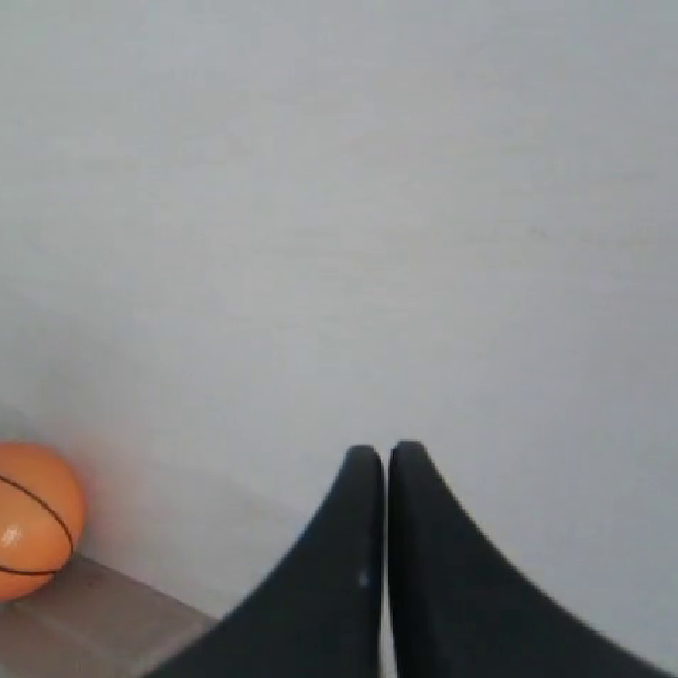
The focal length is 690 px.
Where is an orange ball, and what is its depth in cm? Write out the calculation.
Location: (4, 524)
Opposite edges: (9, 442), (9, 599)
Size in the image = 599 − 442 = 157 px
Actual size ≈ 5.8 cm
Distance = focal length × actual size / size in the image = 690 × 5.8 / 157 = 25.5 cm
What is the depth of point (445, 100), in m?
0.217
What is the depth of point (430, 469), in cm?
10.6
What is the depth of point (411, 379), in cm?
22.6
